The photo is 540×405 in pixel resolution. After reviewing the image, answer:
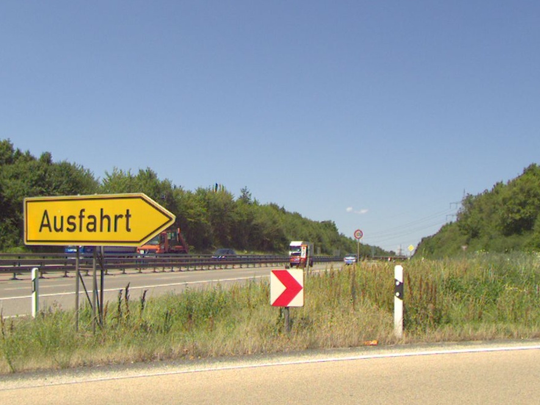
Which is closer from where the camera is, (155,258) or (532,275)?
(532,275)

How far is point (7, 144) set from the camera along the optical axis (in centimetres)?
7051

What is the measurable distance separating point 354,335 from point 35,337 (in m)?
4.66

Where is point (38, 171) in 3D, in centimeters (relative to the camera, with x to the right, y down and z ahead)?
(-2755, -357, 6880)

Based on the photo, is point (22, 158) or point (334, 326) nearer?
point (334, 326)

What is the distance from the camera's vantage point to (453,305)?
488 inches

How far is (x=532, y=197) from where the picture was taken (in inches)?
3324

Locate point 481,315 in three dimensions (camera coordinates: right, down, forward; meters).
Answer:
(3.73, 1.96, 11.31)

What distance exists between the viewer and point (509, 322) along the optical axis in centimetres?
987

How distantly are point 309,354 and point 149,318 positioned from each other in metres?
4.89

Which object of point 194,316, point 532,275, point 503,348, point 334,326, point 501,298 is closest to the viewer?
point 503,348

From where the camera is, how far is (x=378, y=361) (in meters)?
6.76

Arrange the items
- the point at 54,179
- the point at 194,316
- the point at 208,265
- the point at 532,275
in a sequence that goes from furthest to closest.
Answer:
the point at 54,179, the point at 208,265, the point at 532,275, the point at 194,316

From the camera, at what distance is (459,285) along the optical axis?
48.1 ft

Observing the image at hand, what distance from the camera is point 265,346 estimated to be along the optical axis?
784cm

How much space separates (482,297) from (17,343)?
9754 millimetres

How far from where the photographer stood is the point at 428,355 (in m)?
7.28

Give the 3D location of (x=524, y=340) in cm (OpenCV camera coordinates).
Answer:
(342, 182, 865)

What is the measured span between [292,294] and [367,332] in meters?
1.10

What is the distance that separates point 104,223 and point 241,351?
3363 millimetres

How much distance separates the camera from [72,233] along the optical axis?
360 inches

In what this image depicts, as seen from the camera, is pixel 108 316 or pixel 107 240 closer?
pixel 107 240

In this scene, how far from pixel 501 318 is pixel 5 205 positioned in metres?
68.8
